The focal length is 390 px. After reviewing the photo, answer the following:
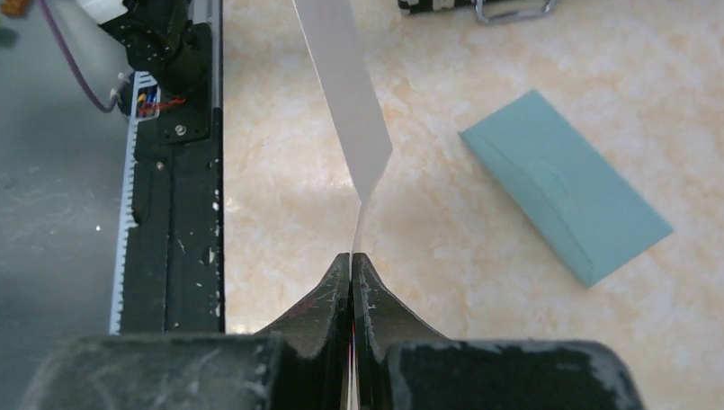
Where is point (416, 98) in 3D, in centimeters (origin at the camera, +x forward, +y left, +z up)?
(49.7, -7.0, 13.6)

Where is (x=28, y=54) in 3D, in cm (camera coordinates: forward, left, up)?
(60.5, 52.2, 23.5)

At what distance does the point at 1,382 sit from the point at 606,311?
0.651 metres

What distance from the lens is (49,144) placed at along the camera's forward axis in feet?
1.760

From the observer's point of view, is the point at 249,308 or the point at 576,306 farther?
the point at 249,308

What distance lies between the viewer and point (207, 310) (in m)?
0.430

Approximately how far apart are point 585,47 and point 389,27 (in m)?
0.256

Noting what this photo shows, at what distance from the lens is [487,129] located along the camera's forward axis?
0.469 meters

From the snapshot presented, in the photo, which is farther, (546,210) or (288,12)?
(288,12)

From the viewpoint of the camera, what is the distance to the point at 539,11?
514 millimetres

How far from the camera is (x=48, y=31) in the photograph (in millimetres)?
621

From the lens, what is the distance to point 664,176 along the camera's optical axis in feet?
1.389

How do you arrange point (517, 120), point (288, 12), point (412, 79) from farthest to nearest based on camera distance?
point (288, 12), point (412, 79), point (517, 120)

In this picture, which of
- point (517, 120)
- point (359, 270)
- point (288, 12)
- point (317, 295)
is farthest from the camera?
point (288, 12)

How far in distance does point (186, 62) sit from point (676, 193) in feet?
1.958

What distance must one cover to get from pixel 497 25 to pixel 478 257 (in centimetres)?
32.1

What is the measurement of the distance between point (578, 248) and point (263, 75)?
44.9cm

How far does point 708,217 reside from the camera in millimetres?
403

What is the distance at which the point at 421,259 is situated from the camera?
0.423 metres

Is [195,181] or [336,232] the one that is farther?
[195,181]

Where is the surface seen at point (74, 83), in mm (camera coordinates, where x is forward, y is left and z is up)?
(573, 427, 181)

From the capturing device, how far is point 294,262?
440 mm

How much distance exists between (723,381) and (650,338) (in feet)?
0.210
